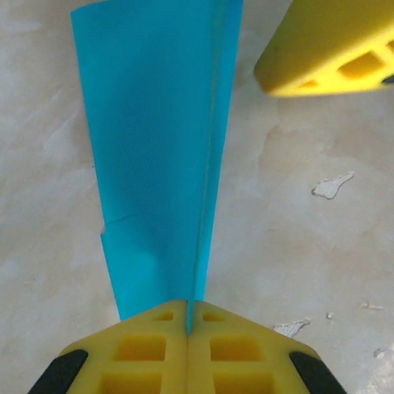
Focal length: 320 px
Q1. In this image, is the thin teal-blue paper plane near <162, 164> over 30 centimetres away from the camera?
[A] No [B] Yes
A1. A

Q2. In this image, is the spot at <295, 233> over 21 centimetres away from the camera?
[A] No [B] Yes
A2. A

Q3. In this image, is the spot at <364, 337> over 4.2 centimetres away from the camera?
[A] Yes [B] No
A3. A

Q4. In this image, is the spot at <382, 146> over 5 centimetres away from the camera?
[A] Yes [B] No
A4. A

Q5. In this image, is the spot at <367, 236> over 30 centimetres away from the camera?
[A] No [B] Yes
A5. A

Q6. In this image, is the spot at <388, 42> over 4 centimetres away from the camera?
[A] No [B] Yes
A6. B

